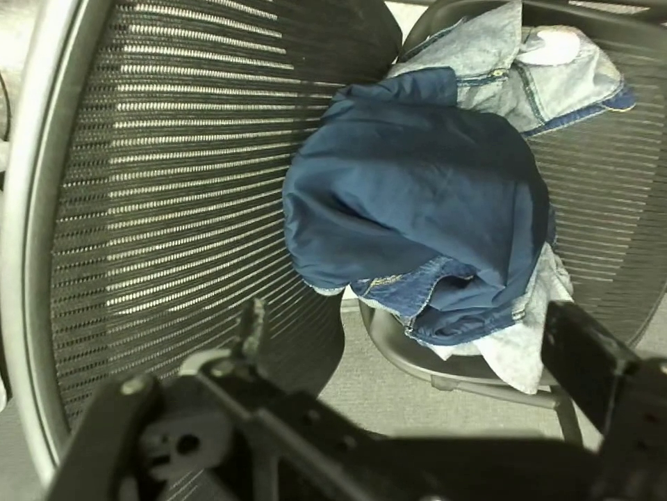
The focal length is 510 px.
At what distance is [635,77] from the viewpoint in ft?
2.110

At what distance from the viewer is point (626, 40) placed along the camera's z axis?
60.1 cm

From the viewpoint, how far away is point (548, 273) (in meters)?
0.613

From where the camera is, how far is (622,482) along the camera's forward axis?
76 millimetres

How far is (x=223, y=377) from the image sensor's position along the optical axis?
11.1 cm

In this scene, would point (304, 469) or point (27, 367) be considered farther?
point (27, 367)

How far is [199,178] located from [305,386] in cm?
30.0

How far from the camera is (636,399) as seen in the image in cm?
10.0

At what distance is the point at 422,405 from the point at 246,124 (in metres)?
1.105

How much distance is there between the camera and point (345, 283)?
48.0 cm

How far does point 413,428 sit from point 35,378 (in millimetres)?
1187

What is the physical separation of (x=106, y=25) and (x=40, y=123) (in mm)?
57

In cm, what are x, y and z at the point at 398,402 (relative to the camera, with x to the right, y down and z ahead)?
(16.5, 39.0, 132.0)

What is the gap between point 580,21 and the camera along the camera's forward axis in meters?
0.583

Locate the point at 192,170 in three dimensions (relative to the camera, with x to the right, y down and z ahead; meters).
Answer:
(-0.096, -0.054, 0.339)

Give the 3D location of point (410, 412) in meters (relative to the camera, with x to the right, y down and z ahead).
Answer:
(0.196, 0.417, 1.327)

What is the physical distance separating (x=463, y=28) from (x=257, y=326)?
48.5 centimetres

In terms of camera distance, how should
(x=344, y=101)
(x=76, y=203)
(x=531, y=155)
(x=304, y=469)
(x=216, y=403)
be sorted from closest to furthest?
(x=304, y=469), (x=216, y=403), (x=76, y=203), (x=344, y=101), (x=531, y=155)

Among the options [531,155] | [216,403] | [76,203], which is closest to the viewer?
[216,403]

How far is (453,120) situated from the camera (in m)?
0.484

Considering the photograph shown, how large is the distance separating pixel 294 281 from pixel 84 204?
0.269 metres

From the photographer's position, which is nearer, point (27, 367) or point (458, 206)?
point (27, 367)
